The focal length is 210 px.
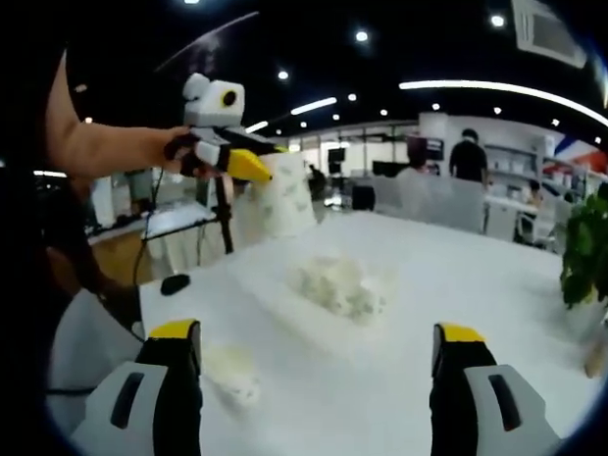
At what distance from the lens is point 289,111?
4.795m

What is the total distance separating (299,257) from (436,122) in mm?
5142

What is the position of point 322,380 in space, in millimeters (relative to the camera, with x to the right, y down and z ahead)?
(23, 220, 239)

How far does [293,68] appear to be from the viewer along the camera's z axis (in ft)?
9.047

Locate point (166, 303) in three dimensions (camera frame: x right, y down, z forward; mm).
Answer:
(-353, 187, 417)

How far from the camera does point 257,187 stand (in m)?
0.203

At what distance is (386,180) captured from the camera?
2082 mm

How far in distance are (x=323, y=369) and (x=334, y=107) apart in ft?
20.421

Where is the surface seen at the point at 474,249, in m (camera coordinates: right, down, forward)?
(0.654, 0.079, 0.601)

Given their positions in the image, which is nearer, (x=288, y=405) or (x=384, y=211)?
(x=288, y=405)

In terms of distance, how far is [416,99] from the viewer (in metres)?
3.583

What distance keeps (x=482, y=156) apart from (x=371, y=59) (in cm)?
225.5

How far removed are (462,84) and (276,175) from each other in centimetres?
368.1

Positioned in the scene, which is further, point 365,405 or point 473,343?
point 365,405

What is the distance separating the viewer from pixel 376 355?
273 millimetres

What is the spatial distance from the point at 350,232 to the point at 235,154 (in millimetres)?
743

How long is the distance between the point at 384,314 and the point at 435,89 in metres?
4.866

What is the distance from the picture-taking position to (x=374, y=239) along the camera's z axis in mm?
780

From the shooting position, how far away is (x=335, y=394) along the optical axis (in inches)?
8.40

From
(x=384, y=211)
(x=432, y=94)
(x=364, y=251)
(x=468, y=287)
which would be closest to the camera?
(x=468, y=287)

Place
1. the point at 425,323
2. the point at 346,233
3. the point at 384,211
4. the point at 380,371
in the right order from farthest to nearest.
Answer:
the point at 384,211 > the point at 346,233 > the point at 425,323 > the point at 380,371

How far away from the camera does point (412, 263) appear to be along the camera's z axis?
22.34 inches
